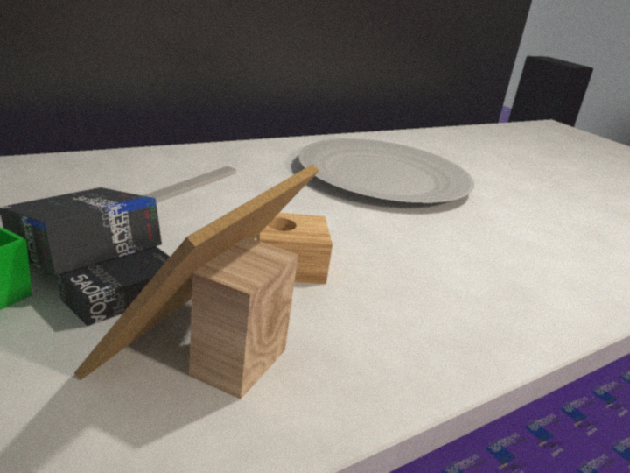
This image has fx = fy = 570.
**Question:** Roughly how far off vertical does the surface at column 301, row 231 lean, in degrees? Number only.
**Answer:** 90

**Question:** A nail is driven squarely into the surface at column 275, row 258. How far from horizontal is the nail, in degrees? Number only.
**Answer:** 90

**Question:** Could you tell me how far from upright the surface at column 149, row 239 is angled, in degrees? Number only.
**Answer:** 15

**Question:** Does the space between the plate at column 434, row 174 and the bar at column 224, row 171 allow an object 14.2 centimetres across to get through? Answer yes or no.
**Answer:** No

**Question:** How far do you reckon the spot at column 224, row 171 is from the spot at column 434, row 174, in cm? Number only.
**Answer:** 30.8

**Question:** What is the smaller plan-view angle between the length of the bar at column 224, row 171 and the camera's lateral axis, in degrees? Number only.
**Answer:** 59

